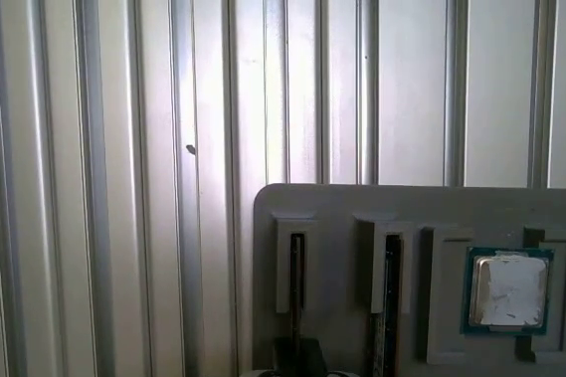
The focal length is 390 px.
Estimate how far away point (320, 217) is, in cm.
16.5
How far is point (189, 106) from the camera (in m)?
0.17
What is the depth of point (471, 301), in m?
0.16
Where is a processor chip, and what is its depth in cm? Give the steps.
Position in the image: (506, 279)
Opposite edges: (506, 332), (508, 250)
Span in pixels = sqrt((508 - 506)^2 + (332 - 250)^2) = 82 px
Real span ≈ 3.5 cm
Distance from the camera = focal length * real span / span in pixels = 390 * 3.5 / 82 = 16.6 cm
